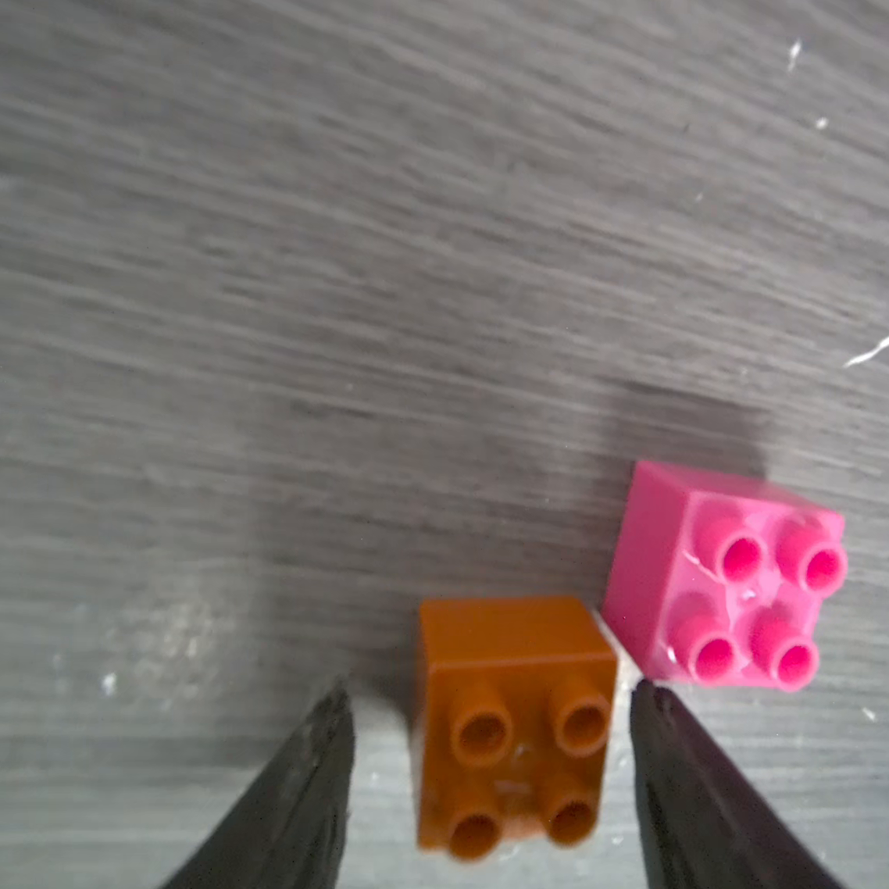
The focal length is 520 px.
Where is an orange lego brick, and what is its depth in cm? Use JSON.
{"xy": [517, 665], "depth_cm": 8.0}
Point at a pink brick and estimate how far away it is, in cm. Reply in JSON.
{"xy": [731, 561], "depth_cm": 8.7}
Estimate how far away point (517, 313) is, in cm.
8.9
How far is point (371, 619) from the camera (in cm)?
9.3
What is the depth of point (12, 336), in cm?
7.3
